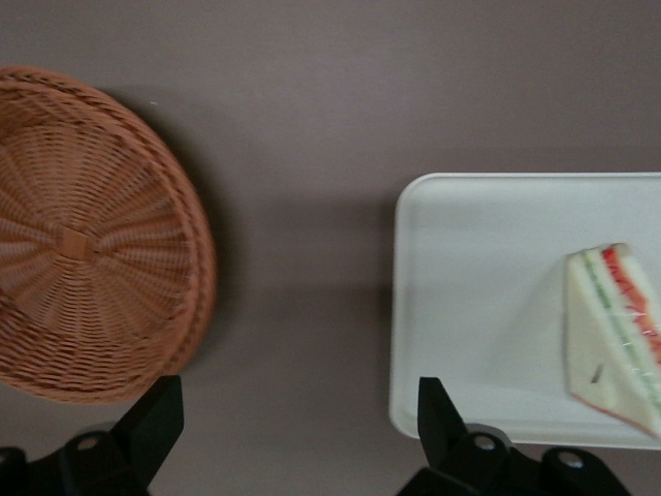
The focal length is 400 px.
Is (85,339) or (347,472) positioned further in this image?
(347,472)

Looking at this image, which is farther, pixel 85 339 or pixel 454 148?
pixel 85 339

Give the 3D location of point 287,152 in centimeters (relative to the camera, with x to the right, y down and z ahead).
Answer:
(-4.0, -8.8, 34.7)

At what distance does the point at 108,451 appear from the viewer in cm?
10.1

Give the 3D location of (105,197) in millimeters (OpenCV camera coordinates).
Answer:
(-204, -50, 357)

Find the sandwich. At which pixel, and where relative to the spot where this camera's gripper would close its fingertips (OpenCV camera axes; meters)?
(615, 337), offset (0.232, 0.013, 0.147)

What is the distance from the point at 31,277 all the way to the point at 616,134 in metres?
0.54

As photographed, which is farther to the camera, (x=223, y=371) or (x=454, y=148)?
(x=223, y=371)

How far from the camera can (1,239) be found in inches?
14.95

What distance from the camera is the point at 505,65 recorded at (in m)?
0.32

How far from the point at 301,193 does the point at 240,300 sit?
0.395 ft

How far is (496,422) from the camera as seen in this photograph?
1.317ft

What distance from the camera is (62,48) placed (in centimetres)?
33.9

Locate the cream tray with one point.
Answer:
(465,310)

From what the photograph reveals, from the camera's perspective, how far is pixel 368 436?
419mm

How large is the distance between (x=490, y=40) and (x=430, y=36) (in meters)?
0.05

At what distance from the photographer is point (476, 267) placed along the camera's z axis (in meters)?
0.36

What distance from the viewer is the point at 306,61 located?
1.071ft

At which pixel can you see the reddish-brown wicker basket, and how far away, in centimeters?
(93, 238), 36.9 centimeters

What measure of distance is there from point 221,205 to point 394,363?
8.76 inches
